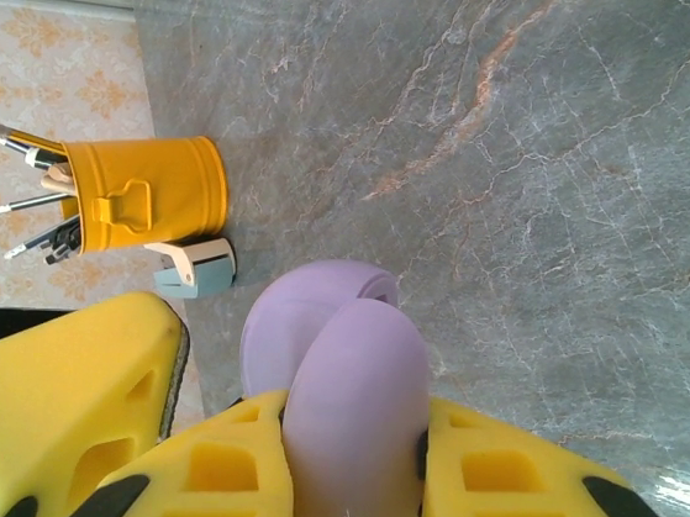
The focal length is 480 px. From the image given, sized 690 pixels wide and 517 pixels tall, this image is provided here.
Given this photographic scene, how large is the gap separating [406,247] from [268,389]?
16.6cm

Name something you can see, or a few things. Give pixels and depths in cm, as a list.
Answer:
- lilac charging case [349, 399]: 7.1 cm

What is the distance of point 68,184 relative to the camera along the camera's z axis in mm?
392

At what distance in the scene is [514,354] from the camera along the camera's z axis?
0.696 ft

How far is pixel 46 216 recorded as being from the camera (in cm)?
55.9

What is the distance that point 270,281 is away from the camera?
38.6cm

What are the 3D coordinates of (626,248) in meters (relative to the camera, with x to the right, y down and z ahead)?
(0.099, -0.003, 0.165)

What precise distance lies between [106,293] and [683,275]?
59.6 cm

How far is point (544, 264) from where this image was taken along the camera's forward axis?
19.2 cm

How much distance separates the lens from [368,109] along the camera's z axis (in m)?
0.260

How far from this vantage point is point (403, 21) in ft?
0.749

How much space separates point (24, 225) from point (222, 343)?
27.0 centimetres

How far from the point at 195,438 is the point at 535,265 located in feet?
0.524

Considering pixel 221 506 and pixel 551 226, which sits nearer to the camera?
pixel 221 506

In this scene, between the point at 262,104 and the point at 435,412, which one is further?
the point at 262,104

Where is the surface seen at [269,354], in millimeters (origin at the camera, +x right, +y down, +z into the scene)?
(-15, 19, 98)

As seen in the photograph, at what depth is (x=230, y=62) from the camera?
37.8cm

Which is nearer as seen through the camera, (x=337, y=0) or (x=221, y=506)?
(x=221, y=506)
